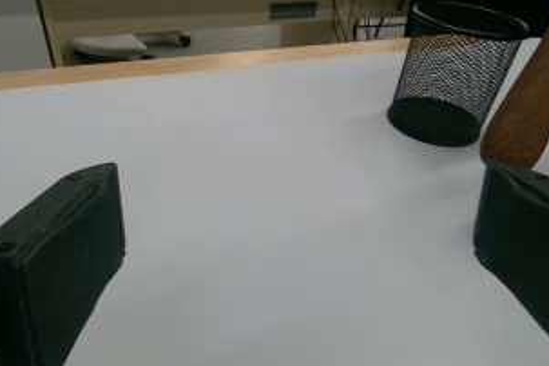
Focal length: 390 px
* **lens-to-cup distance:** 28.3 cm.
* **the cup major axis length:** 12.4 cm.
